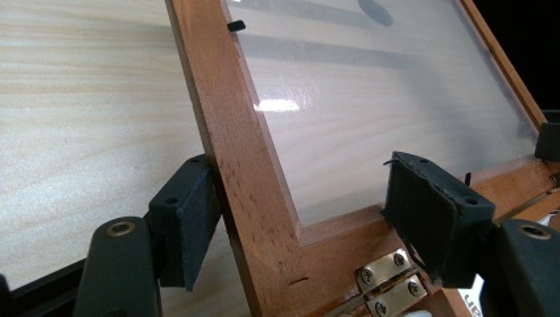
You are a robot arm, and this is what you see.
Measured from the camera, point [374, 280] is 77 mm away.
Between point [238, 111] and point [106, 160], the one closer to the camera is point [238, 111].
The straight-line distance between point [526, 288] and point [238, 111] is 74 mm.
